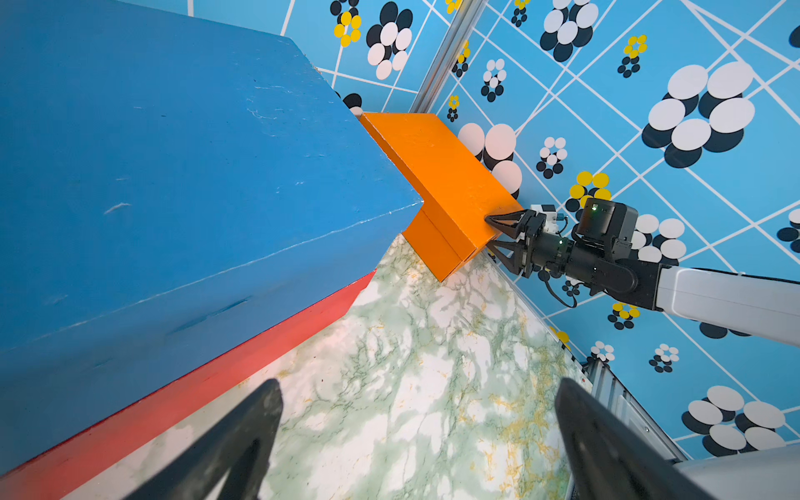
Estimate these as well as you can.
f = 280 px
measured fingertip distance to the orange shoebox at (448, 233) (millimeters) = 418
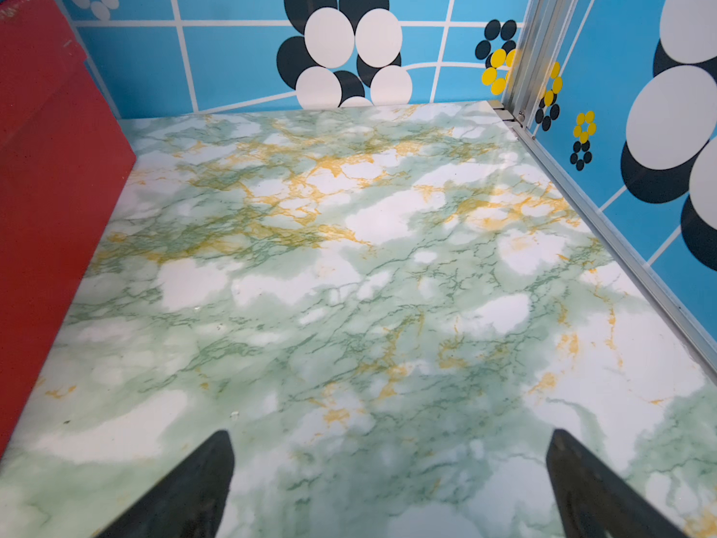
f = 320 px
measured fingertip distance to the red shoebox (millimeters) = 229
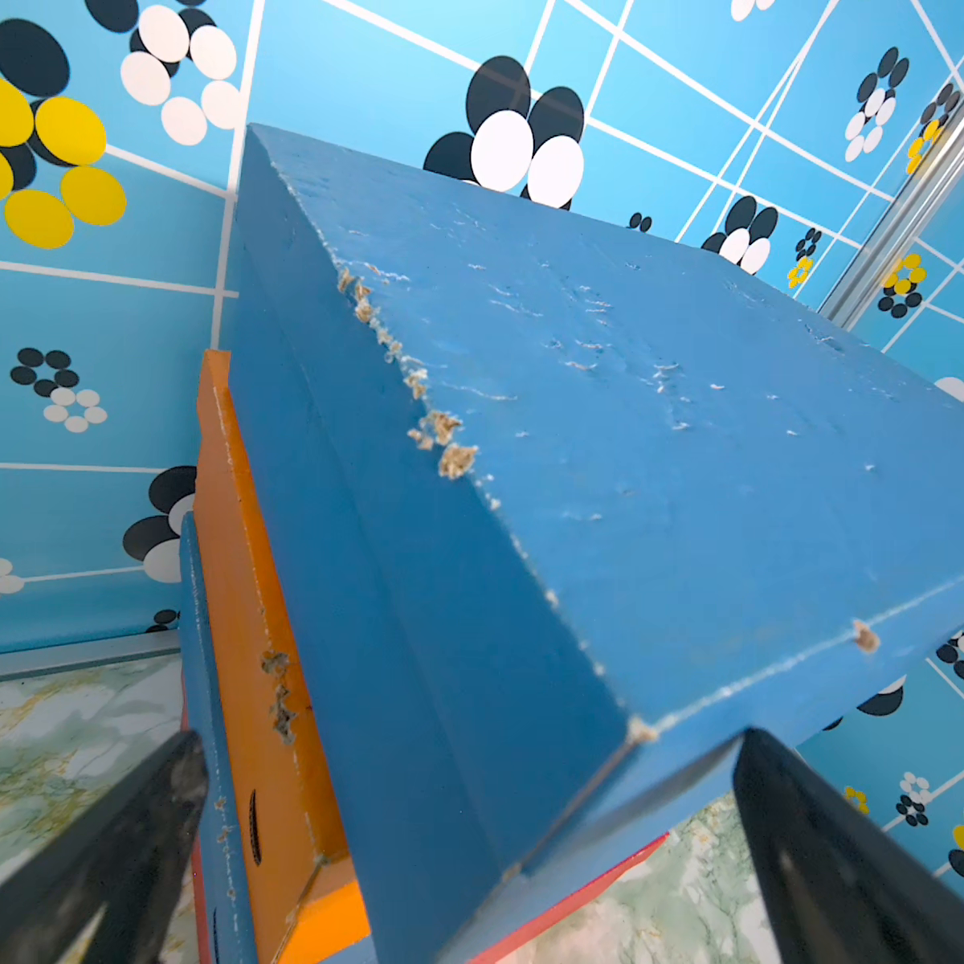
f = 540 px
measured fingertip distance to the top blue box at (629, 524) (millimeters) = 52
